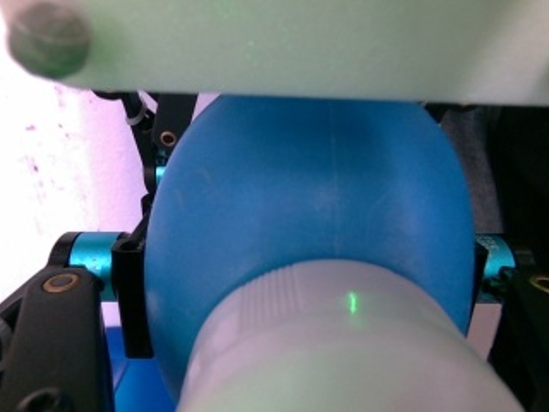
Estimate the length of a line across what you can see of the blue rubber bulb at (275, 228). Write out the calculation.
Actual size ≈ 7.2 cm
Opposite edges: (147, 259), (464, 185)
Size in the image = sqrt((464 - 147)^2 + (259 - 185)^2) = 326 px
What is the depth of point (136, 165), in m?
0.293
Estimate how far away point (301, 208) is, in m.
0.072
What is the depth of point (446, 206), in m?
0.077
